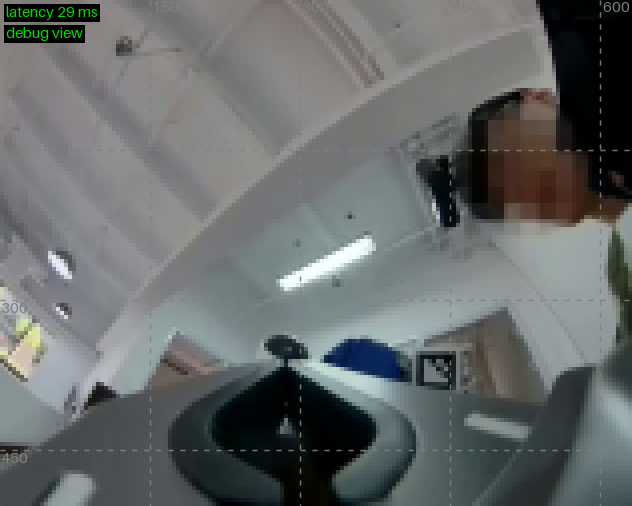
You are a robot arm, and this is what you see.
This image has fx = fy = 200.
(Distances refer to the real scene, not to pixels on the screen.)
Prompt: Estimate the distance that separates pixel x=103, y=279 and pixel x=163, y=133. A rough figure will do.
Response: 3.5 m

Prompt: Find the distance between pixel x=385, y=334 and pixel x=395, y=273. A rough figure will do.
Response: 0.9 m

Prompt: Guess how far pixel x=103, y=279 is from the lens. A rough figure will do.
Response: 2.9 m

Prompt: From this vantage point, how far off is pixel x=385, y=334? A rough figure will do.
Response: 2.3 m

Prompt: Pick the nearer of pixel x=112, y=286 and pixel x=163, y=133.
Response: pixel x=163, y=133

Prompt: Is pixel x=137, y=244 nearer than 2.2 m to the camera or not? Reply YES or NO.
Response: NO

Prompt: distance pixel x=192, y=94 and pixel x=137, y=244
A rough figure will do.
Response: 2.7 m

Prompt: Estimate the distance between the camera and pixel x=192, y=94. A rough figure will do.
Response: 1.7 m

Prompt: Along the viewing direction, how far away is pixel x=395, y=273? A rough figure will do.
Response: 2.9 m

